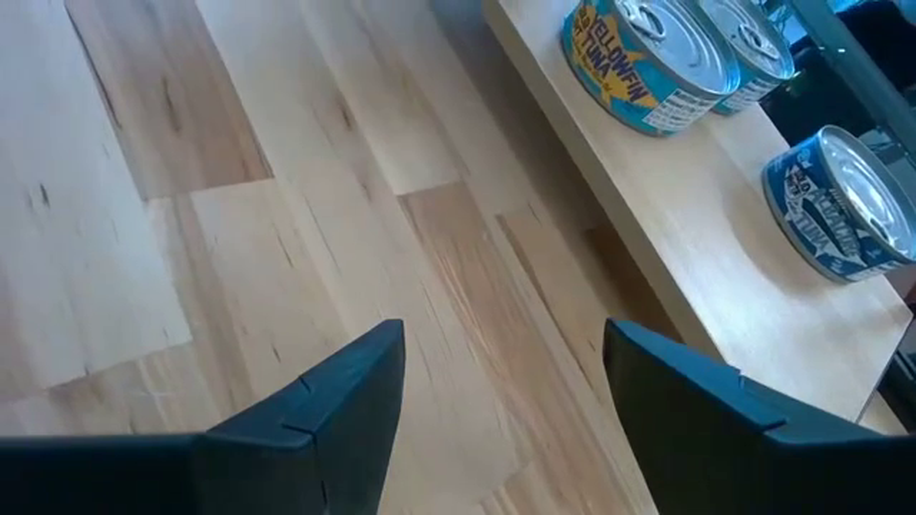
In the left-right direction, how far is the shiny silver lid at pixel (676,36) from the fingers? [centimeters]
right by 8.8 centimetres
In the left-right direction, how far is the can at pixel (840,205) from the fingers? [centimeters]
right by 17.5 centimetres
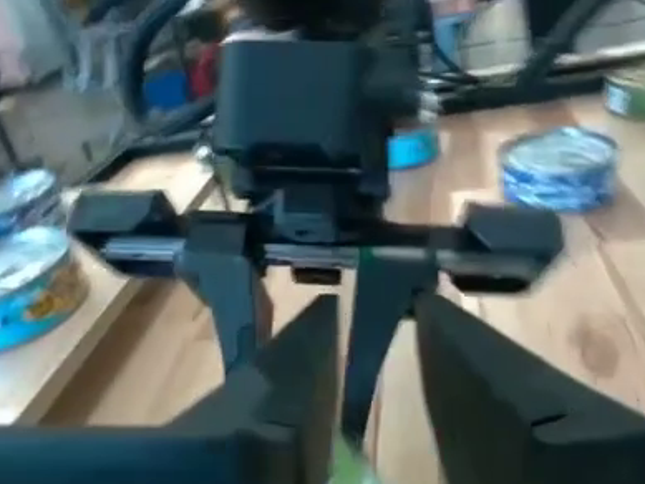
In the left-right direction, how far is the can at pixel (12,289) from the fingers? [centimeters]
left by 18.5 centimetres
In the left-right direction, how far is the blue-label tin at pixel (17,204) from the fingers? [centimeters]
left by 25.6 centimetres
